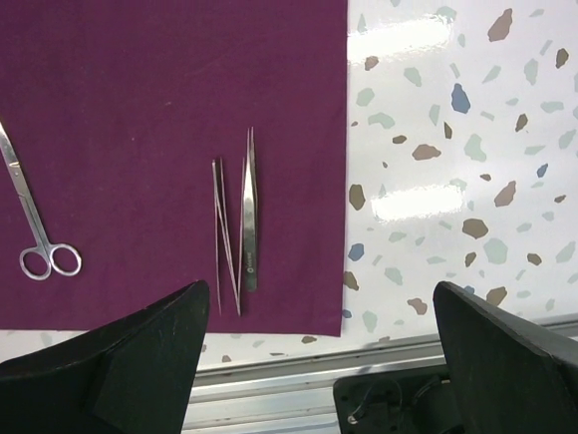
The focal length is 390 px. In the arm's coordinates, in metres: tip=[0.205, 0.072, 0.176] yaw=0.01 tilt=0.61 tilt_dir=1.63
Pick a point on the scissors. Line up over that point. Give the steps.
Scissors: pixel (45, 248)
Where the gripper would land: (331, 211)
Gap right in the picture ≈ -0.238 m
Gap up in the picture ≈ -0.031 m
Picture right, in the arm's axes = (cos(yaw), sin(yaw)) = (cos(0.01), sin(0.01)) = (1.000, 0.010)
Picture up, in the arm's axes = (-sin(yaw), cos(yaw)) = (-0.010, 1.000)
Move = gap right × picture right + gap up × picture up = -0.238 × (1.000, 0.010) + (-0.031) × (-0.010, 1.000) = (-0.238, -0.033) m
New position = tip + move = (0.205, 0.072) + (-0.238, -0.033) = (-0.033, 0.039) m
Length of the move = √((-0.238)² + (-0.033)²) = 0.240 m
Already lined up (within 0.02 m)? 0.240 ≥ 0.02, so no
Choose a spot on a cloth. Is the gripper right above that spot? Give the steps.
Cloth: pixel (123, 94)
Where the gripper would land: (331, 211)
Gap right in the picture ≈ -0.152 m
Gap up in the picture ≈ 0.089 m
Picture right, in the arm's axes = (cos(yaw), sin(yaw)) = (cos(0.01), sin(0.01)) = (1.000, 0.010)
Picture up, in the arm's axes = (-sin(yaw), cos(yaw)) = (-0.010, 1.000)
Move = gap right × picture right + gap up × picture up = -0.152 × (1.000, 0.010) + 0.089 × (-0.010, 1.000) = (-0.153, 0.087) m
New position = tip + move = (0.205, 0.072) + (-0.153, 0.087) = (0.052, 0.159) m
Length of the move = √((-0.153)² + 0.087²) = 0.176 m
Lined up (within 0.02 m)? 0.176 ≥ 0.02, so no
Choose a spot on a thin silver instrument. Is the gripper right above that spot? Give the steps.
Thin silver instrument: pixel (249, 194)
Where the gripper would land: (331, 211)
Gap right in the picture ≈ -0.062 m
Gap up in the picture ≈ 0.015 m
Picture right, in the arm's axes = (cos(yaw), sin(yaw)) = (cos(0.01), sin(0.01)) = (1.000, 0.010)
Picture up, in the arm's axes = (-sin(yaw), cos(yaw)) = (-0.010, 1.000)
Move = gap right × picture right + gap up × picture up = -0.062 × (1.000, 0.010) + 0.015 × (-0.010, 1.000) = (-0.062, 0.014) m
New position = tip + move = (0.205, 0.072) + (-0.062, 0.014) = (0.143, 0.086) m
Length of the move = √((-0.062)² + 0.014²) = 0.064 m
Lined up (within 0.02 m)? 0.064 ≥ 0.02, so no
